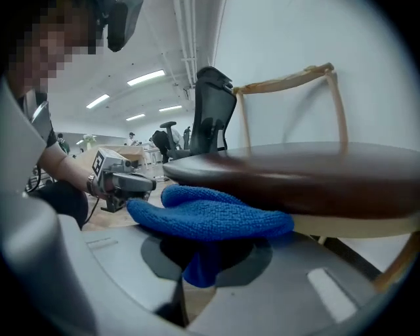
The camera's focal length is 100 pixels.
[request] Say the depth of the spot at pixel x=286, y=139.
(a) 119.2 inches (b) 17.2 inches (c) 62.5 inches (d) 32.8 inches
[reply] (b) 17.2 inches
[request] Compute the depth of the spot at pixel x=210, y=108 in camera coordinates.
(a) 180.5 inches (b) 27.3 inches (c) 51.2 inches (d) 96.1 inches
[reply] (b) 27.3 inches
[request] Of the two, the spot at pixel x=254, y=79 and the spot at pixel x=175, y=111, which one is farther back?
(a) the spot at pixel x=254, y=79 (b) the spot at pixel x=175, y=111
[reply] (b) the spot at pixel x=175, y=111
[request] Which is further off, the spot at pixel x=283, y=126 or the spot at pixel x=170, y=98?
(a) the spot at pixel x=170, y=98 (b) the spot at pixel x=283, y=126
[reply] (a) the spot at pixel x=170, y=98
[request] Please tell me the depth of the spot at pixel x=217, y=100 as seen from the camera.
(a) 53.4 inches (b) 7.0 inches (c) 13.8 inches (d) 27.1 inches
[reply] (d) 27.1 inches
